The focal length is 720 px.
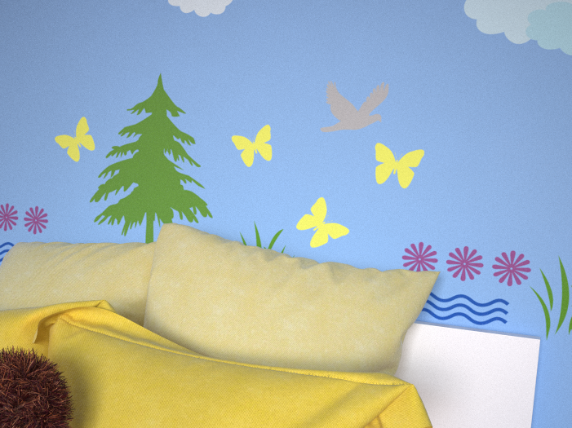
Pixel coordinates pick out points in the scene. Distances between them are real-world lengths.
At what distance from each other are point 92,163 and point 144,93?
0.23m

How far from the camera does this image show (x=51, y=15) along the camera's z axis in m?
1.94

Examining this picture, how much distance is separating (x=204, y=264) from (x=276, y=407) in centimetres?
47

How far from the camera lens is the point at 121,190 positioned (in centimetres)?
184

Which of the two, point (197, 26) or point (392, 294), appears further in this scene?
point (197, 26)

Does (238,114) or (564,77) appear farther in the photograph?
(238,114)

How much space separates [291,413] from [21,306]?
0.74 m

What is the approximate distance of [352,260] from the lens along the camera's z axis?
1.63 metres

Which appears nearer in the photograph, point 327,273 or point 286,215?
point 327,273

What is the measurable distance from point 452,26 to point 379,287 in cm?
61

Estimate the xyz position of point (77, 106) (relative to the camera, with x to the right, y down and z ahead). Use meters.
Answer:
(-0.54, -0.28, 1.90)

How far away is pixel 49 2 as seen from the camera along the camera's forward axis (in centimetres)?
195

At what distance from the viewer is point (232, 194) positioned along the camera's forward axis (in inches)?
68.6

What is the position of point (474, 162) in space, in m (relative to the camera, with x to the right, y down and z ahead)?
(0.40, -0.11, 1.56)

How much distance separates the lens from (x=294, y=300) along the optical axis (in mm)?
1347

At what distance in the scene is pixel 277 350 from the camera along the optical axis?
1.29 metres

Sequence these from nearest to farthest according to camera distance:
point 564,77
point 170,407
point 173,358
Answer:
1. point 170,407
2. point 173,358
3. point 564,77

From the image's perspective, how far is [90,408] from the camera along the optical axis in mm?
1059

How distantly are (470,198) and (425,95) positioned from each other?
0.81ft

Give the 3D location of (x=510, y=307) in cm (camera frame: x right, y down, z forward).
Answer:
(47, 20, 152)

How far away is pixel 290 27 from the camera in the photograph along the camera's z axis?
1.71m

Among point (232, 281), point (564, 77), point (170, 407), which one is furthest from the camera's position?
point (564, 77)

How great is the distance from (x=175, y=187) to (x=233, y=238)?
203 mm
